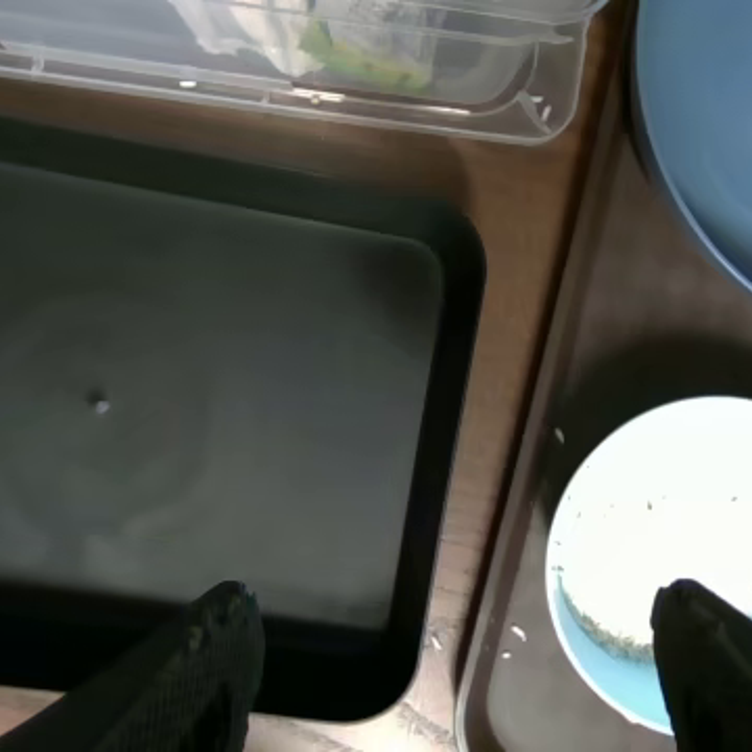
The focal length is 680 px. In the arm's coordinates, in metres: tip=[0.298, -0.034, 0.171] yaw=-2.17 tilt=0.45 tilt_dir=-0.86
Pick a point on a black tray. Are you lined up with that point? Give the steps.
Black tray: pixel (36, 272)
Where the gripper would land: (393, 451)
Gap right in the picture ≈ -0.138 m
Gap up in the picture ≈ 0.069 m
Picture right, in the arm's axes = (cos(yaw), sin(yaw)) = (cos(-2.17), sin(-2.17)) = (-0.564, -0.826)
Picture up, in the arm's axes = (-sin(yaw), cos(yaw)) = (0.826, -0.564)
Move = gap right × picture right + gap up × picture up = -0.138 × (-0.564, -0.826) + 0.069 × (0.826, -0.564) = (0.135, 0.075) m
New position = tip + move = (0.298, -0.034) + (0.135, 0.075) = (0.433, 0.041) m
Length of the move = √(0.135² + 0.075²) = 0.154 m
Lined up (within 0.02 m)? 0.154 ≥ 0.02, so no
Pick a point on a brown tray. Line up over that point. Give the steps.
Brown tray: pixel (663, 335)
Where the gripper would land: (393, 451)
Gap right in the picture ≈ 0.113 m
Gap up in the picture ≈ 0.048 m
Picture right, in the arm's axes = (cos(yaw), sin(yaw)) = (cos(-2.17), sin(-2.17)) = (-0.564, -0.826)
Picture up, in the arm's axes = (-sin(yaw), cos(yaw)) = (0.826, -0.564)
Move = gap right × picture right + gap up × picture up = 0.113 × (-0.564, -0.826) + 0.048 × (0.826, -0.564) = (-0.024, -0.120) m
New position = tip + move = (0.298, -0.034) + (-0.024, -0.120) = (0.274, -0.154) m
Length of the move = √((-0.024)² + (-0.120)²) = 0.122 m
Lined up to begin with (within 0.02 m)? 0.122 ≥ 0.02, so no
